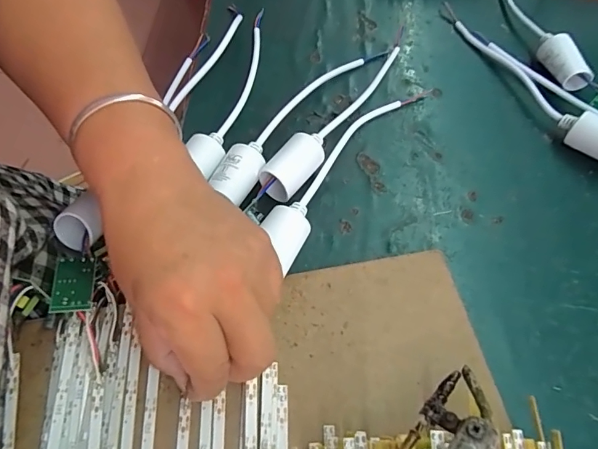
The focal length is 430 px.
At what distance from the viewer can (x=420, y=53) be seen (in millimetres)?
378

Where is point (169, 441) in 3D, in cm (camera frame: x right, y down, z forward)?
(-6.7, 11.3, 22.4)

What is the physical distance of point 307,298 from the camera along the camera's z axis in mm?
266

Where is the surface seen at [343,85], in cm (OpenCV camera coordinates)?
(3.7, -11.5, 35.7)

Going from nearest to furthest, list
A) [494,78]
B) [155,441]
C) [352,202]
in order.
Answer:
[155,441] → [352,202] → [494,78]

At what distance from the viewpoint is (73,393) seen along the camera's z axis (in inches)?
9.04

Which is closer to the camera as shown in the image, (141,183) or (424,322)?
(141,183)

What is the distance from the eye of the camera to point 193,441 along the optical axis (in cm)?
22.4

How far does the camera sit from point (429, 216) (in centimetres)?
30.2

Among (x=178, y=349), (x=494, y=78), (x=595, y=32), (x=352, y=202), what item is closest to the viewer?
(x=178, y=349)

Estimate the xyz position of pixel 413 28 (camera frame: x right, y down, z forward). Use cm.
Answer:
(10.4, -17.8, 39.3)

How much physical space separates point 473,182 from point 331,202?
0.108m

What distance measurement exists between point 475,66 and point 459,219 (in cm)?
16.0

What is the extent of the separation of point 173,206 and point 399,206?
0.162 m

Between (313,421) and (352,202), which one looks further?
(352,202)

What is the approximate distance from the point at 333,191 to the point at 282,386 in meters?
0.135

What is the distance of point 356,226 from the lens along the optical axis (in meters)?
0.295

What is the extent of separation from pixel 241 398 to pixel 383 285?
108mm

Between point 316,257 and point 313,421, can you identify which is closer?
point 313,421

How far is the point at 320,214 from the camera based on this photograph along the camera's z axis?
296mm

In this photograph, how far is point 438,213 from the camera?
0.303m

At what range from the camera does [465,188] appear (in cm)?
31.5

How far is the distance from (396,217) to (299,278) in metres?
0.083
